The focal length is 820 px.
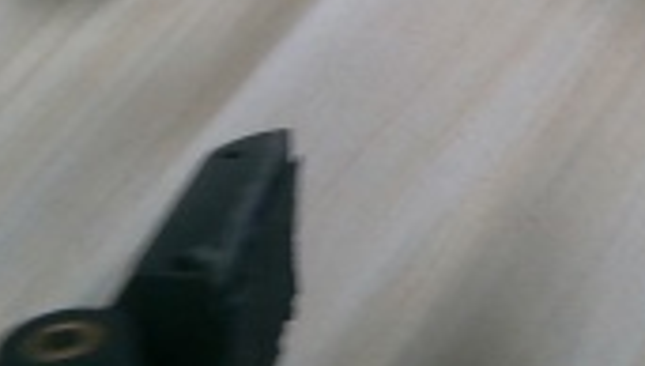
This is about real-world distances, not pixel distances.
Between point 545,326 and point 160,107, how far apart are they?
0.249 ft

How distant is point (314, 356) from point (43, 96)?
66 mm

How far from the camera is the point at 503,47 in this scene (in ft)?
0.500

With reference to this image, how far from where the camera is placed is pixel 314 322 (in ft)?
0.434

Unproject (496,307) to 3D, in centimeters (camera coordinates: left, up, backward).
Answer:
(-2.9, -2.0, -13.3)

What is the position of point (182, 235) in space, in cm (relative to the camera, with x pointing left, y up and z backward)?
(1.3, -0.5, -7.8)

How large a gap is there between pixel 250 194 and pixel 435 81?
0.074 metres

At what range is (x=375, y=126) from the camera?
0.146 meters

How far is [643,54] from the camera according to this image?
0.498ft

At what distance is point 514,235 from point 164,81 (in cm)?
6.8

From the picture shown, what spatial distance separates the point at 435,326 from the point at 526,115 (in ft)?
0.141

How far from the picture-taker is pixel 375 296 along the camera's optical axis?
134 millimetres

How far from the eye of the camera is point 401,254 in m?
0.137

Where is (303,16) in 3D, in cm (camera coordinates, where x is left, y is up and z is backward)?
(0.3, 3.2, -15.5)

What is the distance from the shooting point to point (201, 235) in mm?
78

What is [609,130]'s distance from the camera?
145 mm

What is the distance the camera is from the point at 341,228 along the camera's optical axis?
0.455 ft
